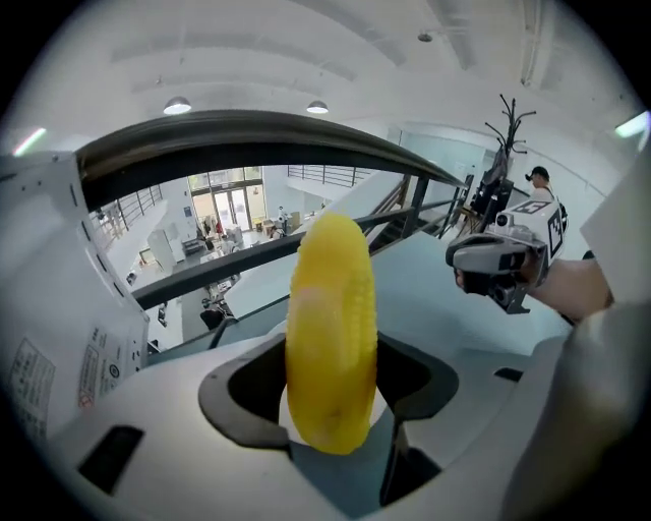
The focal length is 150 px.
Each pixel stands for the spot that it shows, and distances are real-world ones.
Point (411, 242) lies at a distance from point (293, 241) of about 36.2 centimeters.
Point (429, 312) has a depth from the camera of 24.0 centimeters.
The camera is separated from point (411, 242) by 45.2 centimeters.
Measured from the camera, point (293, 241) is 32.8 centimeters away.
The front-to-back separation from point (294, 240) back to point (394, 177) is 265.2 centimeters.
The distance between the camera and point (210, 167) comes out to 15.3 centimeters.
